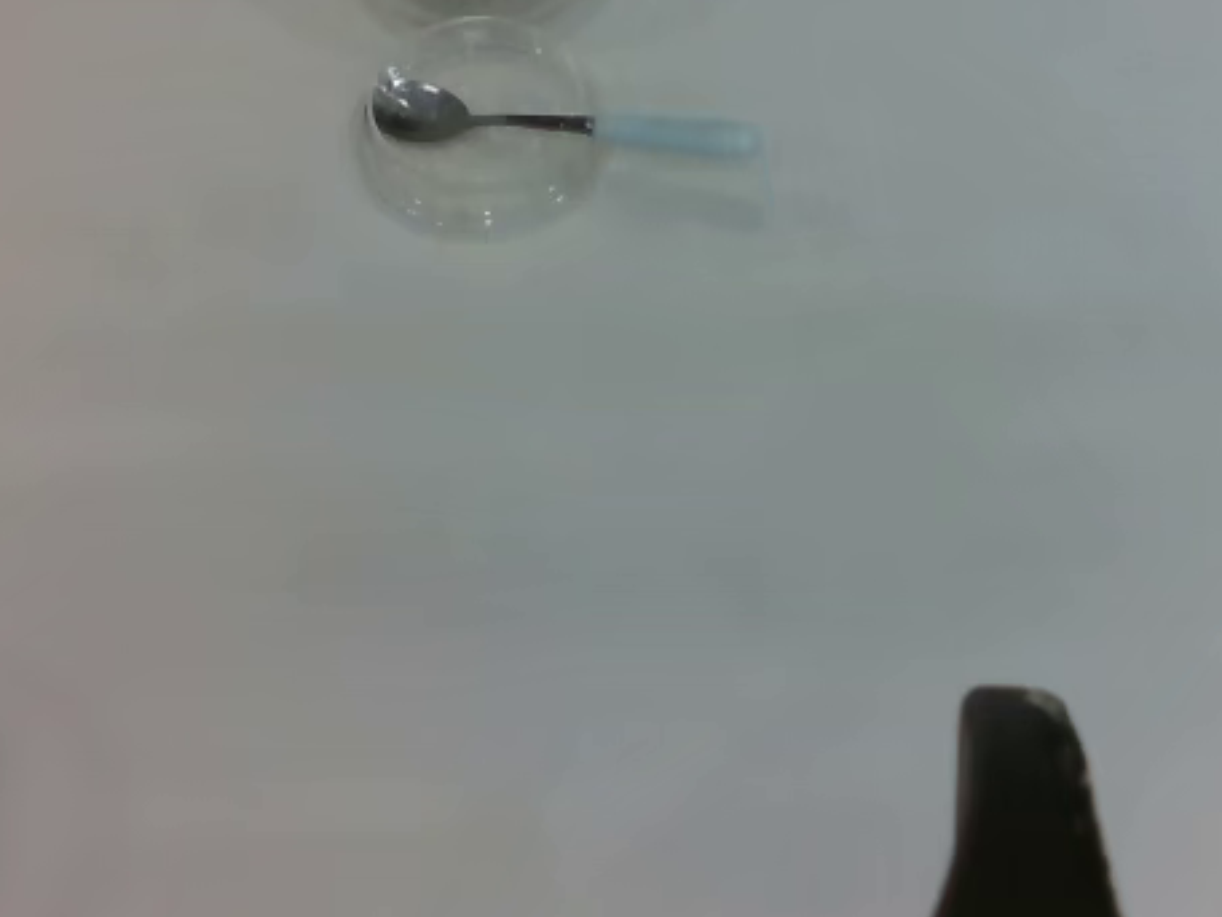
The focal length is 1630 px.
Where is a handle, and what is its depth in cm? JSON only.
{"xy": [706, 138], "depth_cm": 57.2}
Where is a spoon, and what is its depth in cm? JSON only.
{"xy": [408, 111], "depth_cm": 57.3}
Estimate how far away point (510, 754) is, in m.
0.462
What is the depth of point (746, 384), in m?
0.525
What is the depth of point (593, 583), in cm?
48.9
